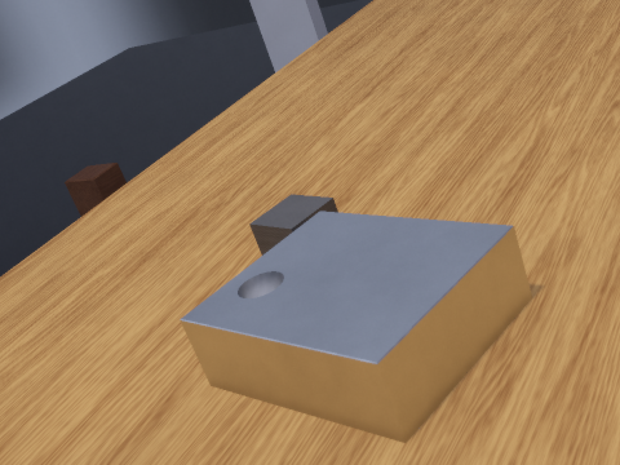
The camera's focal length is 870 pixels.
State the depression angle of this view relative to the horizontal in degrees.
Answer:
23°
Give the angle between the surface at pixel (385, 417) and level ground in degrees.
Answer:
90°
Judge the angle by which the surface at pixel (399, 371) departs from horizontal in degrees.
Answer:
90°
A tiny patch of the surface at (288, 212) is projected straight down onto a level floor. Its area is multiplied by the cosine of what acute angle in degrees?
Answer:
0°
